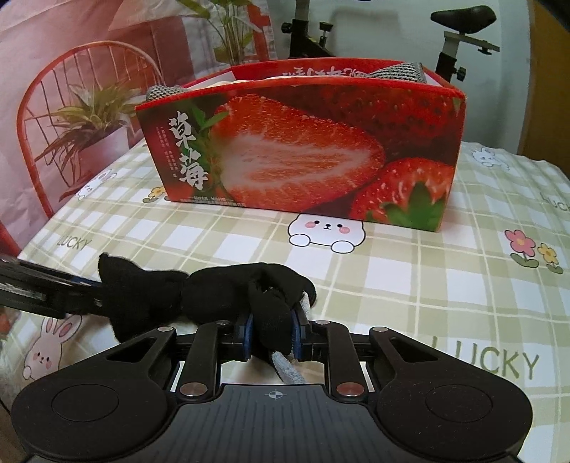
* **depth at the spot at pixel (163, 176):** 28.9 centimetres
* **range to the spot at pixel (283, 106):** 18.4 centimetres
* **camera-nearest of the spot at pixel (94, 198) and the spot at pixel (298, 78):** The spot at pixel (298, 78)
